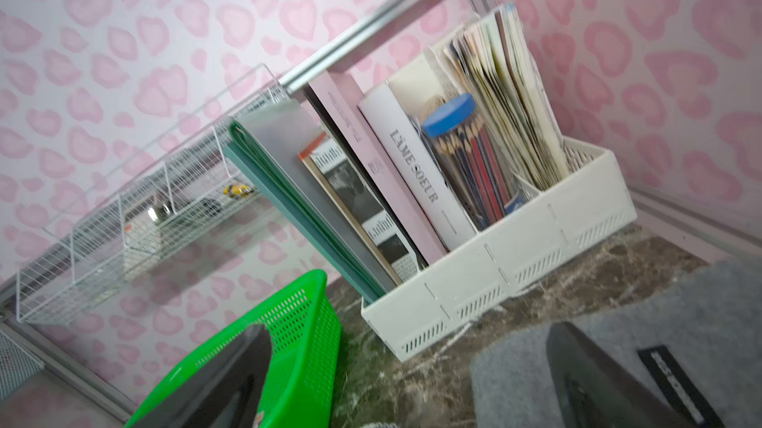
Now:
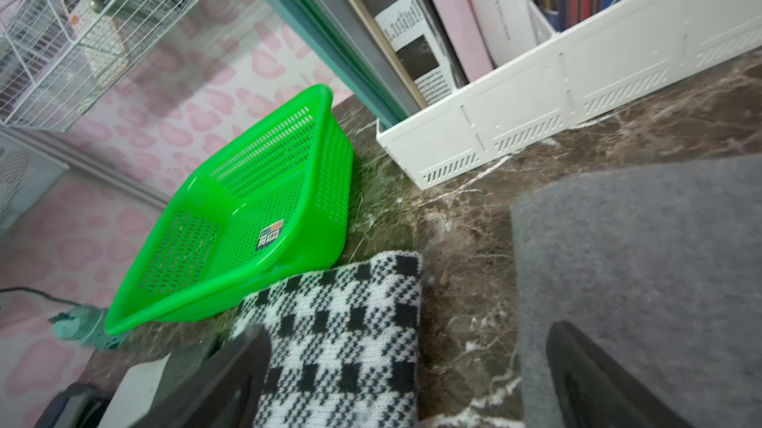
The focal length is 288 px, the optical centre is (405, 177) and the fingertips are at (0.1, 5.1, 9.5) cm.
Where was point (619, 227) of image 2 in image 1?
[540, 374]
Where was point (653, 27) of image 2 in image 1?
[537, 226]
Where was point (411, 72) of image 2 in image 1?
[388, 258]
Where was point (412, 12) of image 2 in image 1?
[386, 220]
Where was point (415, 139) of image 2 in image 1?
[393, 312]
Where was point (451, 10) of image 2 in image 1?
[410, 220]
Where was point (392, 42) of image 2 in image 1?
[374, 239]
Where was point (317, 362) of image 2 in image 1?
out of view
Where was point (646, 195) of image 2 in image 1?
[554, 345]
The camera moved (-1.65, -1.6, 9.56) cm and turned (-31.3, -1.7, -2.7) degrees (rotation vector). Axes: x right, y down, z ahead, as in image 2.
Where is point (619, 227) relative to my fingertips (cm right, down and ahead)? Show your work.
Match in image 1: (540, 374)
Lens distortion: small
With the camera's turn undone = (540, 374) rotated by (31.3, 1.7, 2.7) degrees = (521, 199)
Parallax in x = 521 − 619 = -98 px
Pixels from centre = 521 − 405 = 116 px
Depth = (focal length × move right − pixels from centre × move ahead) ÷ parallax = (288 × (-1.65) − 116 × 9.56) ÷ (-98) = (-475.2 − 1108.96) ÷ (-98) = -1584.16 ÷ (-98) = 16.2 cm
Right of the camera ≈ 12.1 cm
Down from the camera ≈ 2.6 cm
From the fingertips = (right, down, depth) − fingertips = (12.1, 2.6, 16.2) − (0.1, 5.1, 9.5) = (12.0, -2.5, 6.7) cm
Is that point where the fingertips would close? no
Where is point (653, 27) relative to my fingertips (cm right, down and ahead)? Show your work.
Match in image 1: (537, 226)
Lens distortion: small
With the camera's turn undone = (537, 226) rotated by (31.3, 1.7, 2.7) degrees = (557, 69)
Parallax in x = 557 − 653 = -96 px
Pixels from centre = 557 − 405 = 152 px
Depth = (focal length × move right − pixels from centre × move ahead) ÷ parallax = (288 × (-1.65) − 152 × 9.56) ÷ (-96) = (-475.2 − 1453.12) ÷ (-96) = -1928.32 ÷ (-96) = 20.1 cm
Right of the camera ≈ 17.4 cm
Down from the camera ≈ -9.8 cm
From the fingertips = (right, down, depth) − fingertips = (17.4, -9.8, 20.1) − (0.1, 5.1, 9.5) = (17.3, -14.9, 10.6) cm
Is that point where the fingertips would close? no
